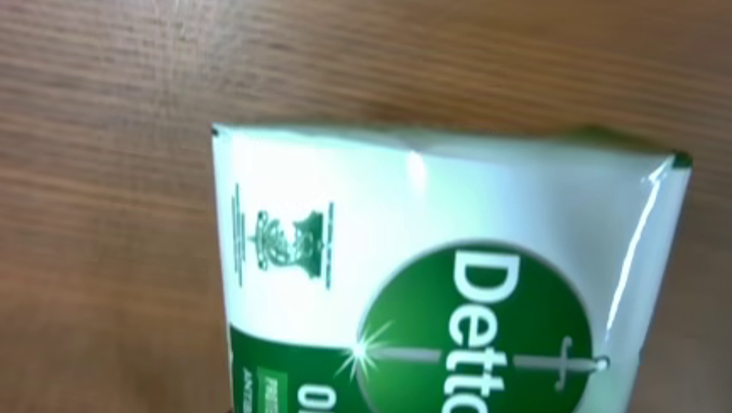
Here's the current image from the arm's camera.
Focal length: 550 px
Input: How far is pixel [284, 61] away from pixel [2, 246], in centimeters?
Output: about 8 centimeters
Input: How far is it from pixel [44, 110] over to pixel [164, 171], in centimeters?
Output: about 3 centimeters
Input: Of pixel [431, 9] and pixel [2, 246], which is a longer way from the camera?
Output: pixel [2, 246]
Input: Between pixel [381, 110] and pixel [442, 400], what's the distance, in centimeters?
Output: about 7 centimeters
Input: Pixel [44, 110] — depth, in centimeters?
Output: about 12 centimeters
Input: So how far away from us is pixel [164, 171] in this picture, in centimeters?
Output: about 13 centimeters
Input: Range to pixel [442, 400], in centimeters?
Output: about 6 centimeters
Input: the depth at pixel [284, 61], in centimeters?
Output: about 12 centimeters
